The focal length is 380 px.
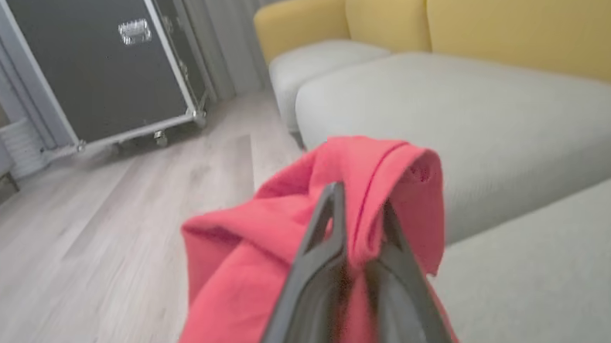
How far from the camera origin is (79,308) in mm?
1130

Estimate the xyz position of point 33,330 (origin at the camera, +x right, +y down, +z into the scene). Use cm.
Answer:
(-73.8, 43.4, 109.9)

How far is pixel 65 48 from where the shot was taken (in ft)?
7.102

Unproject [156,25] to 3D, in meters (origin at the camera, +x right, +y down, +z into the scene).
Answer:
(-0.828, -0.818, 2.194)

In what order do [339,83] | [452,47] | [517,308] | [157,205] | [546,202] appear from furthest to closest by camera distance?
[157,205]
[452,47]
[339,83]
[546,202]
[517,308]

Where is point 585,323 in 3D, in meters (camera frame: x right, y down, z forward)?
(0.191, 0.105, 0.236)

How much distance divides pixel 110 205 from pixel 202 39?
1931 millimetres

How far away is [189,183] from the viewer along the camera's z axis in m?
1.781

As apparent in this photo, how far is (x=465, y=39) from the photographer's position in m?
1.243

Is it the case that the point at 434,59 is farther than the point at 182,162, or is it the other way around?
the point at 182,162

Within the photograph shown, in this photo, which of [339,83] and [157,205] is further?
[157,205]

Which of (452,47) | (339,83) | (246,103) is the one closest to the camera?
(339,83)

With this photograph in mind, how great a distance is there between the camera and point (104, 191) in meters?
2.003

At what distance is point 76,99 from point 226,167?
1072 millimetres

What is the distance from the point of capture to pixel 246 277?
4.05 inches

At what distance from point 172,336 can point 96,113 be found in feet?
5.927

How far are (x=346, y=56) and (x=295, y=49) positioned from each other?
0.716m

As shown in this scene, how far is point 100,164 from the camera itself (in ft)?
8.216

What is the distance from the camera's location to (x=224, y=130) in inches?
98.02

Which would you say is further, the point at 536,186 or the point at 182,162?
the point at 182,162

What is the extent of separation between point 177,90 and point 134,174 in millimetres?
559

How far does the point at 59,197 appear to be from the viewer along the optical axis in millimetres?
2120

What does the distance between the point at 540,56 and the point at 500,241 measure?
781 millimetres
